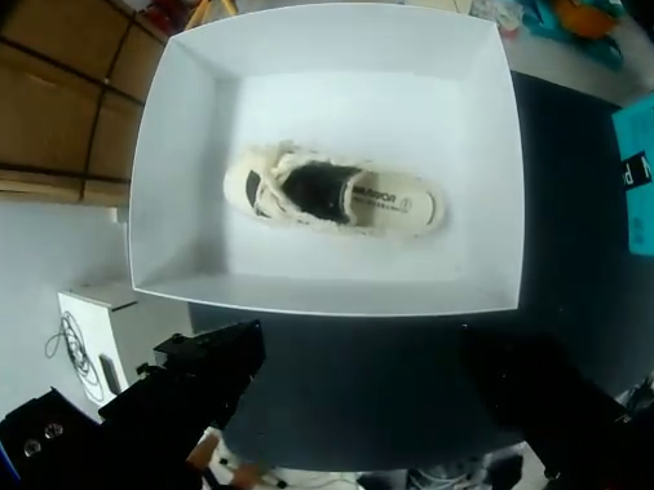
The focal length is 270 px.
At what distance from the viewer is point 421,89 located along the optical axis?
0.32m

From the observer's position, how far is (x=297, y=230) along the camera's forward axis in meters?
0.35

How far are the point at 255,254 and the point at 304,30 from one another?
0.945 ft

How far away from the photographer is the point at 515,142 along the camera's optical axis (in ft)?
0.61

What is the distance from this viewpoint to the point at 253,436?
1.281 feet

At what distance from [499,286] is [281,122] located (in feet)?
1.10

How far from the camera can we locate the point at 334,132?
13.27 inches

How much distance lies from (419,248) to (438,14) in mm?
280

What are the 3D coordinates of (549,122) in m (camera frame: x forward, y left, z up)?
(0.292, -0.349, 0.194)

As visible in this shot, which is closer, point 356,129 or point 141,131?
point 141,131

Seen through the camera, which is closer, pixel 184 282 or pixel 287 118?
pixel 184 282

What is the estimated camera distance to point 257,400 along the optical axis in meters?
0.38

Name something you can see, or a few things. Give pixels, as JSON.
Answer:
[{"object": "white box", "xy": [326, 291]}]

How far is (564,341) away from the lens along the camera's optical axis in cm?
30.9

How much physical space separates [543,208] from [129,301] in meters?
1.77

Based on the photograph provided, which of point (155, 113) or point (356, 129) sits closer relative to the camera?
point (155, 113)

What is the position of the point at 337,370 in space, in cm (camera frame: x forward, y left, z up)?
(35.9, -1.2, -17.8)

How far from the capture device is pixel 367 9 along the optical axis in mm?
196
